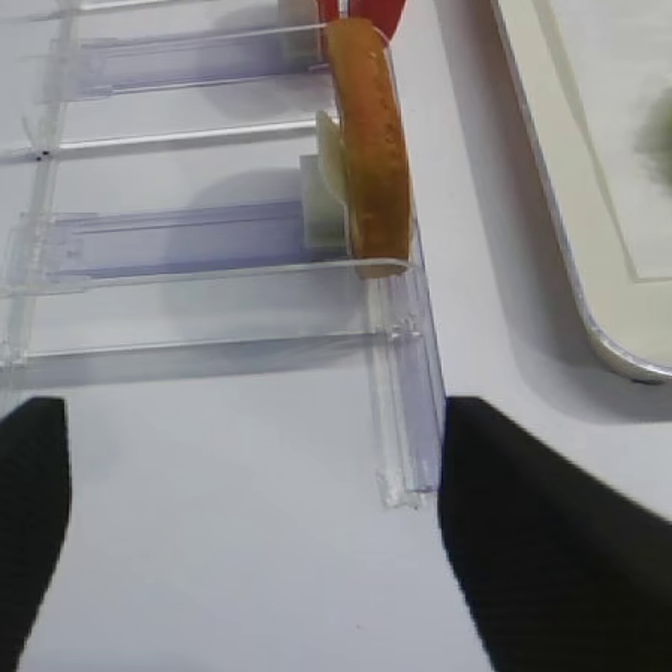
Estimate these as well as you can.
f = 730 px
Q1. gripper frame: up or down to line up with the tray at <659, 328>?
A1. down

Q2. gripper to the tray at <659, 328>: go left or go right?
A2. right

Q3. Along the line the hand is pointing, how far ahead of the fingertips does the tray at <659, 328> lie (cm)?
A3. ~16.8 cm

